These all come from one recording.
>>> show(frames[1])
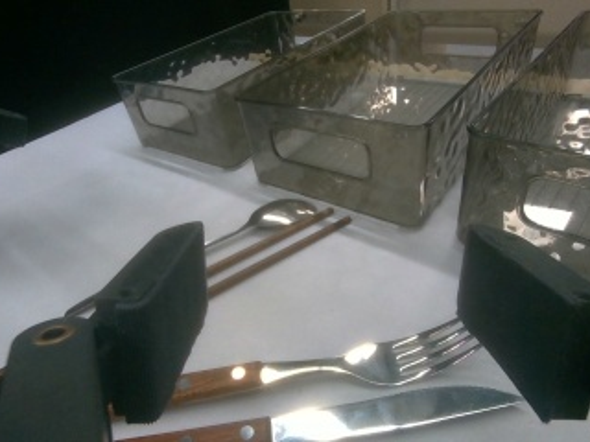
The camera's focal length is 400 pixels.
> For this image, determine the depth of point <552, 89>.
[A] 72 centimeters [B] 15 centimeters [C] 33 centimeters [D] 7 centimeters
C
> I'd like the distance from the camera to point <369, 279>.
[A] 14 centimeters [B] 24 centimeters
B
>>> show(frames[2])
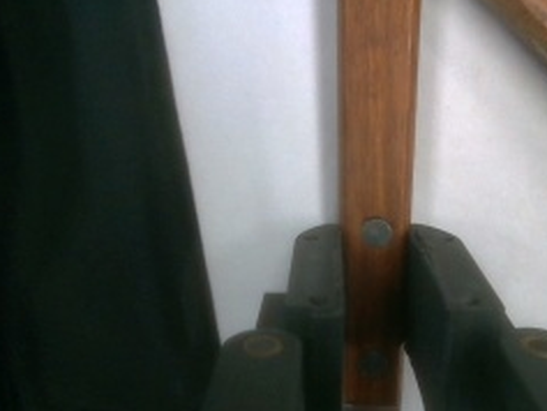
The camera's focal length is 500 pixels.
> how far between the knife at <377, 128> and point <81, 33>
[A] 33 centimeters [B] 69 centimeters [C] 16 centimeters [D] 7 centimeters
D
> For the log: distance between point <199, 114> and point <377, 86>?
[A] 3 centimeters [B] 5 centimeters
B
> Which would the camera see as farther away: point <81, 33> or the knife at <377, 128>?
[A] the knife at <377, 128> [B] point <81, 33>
B
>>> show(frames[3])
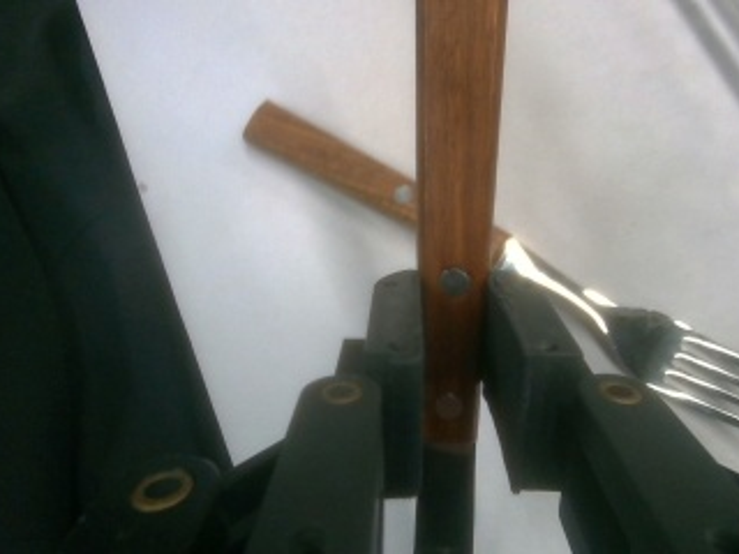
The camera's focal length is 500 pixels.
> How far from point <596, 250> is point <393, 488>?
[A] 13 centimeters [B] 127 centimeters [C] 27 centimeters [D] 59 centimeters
A
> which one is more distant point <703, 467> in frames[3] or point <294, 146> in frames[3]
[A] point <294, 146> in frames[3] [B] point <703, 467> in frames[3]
A
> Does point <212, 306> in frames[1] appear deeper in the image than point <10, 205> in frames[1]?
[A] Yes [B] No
B
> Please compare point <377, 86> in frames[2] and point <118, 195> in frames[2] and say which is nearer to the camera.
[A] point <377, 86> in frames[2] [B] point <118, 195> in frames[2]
A
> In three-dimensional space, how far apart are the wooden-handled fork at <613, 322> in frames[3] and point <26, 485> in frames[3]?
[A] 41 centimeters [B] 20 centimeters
B
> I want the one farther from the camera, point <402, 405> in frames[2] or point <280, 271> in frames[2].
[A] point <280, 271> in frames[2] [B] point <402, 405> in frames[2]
A
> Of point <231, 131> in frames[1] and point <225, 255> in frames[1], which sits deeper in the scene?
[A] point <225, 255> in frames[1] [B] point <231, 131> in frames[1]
B
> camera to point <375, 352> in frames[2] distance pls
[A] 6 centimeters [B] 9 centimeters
B
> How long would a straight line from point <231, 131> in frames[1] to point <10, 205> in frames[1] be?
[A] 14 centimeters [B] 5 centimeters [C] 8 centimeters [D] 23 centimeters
D
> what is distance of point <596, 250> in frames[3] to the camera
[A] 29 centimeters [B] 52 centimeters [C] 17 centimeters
C
